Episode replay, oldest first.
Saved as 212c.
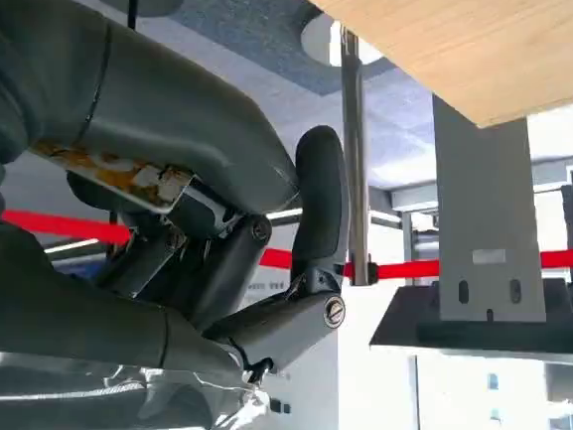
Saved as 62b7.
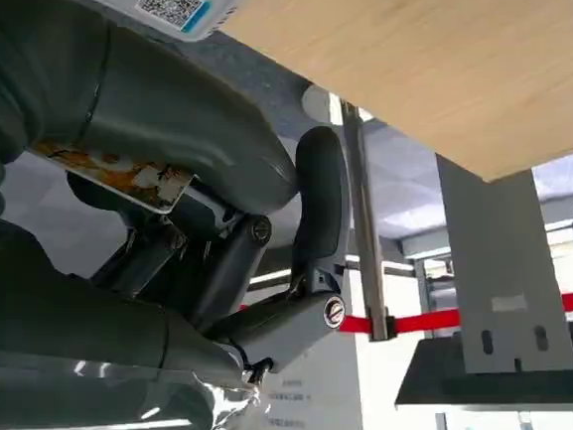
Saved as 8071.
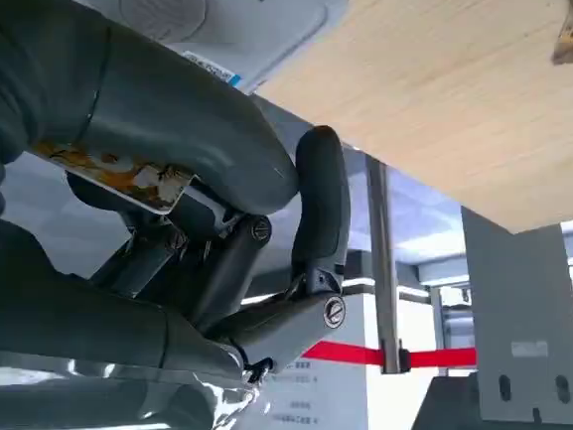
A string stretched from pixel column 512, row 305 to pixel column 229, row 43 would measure 0.9 m.
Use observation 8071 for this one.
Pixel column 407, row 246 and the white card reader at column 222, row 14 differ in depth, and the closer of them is the white card reader at column 222, row 14.
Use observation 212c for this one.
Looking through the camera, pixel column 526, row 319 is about 0.8 m away.
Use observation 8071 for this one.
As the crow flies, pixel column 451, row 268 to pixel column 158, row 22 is 3.3 m.
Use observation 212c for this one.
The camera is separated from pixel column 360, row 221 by 1.3 m.
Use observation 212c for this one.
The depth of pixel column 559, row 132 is 2.3 m.
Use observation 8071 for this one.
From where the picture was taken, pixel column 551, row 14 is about 0.2 m away.
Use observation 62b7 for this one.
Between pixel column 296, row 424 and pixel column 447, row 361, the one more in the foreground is pixel column 447, row 361.
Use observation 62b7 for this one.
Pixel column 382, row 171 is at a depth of 2.2 m.
